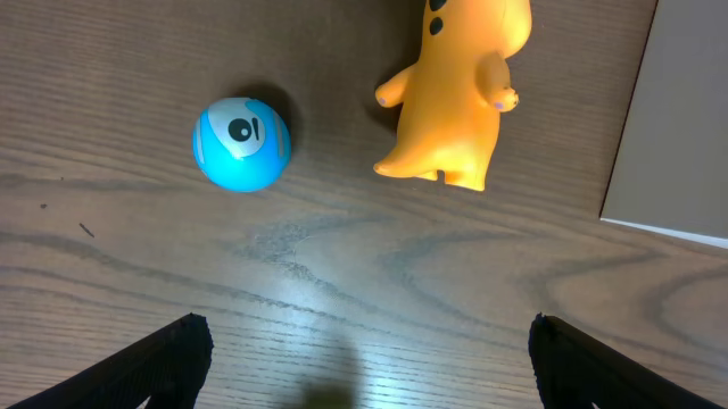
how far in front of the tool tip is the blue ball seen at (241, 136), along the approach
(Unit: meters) Estimated 0.132 meters.
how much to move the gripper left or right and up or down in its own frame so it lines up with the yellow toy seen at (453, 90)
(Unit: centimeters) It's 4.9 centimeters right and 3.8 centimeters up.
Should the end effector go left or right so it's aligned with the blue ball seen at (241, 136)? Left for the blue ball seen at (241, 136).
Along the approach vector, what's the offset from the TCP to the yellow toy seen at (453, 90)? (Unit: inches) 5.8 inches ahead.
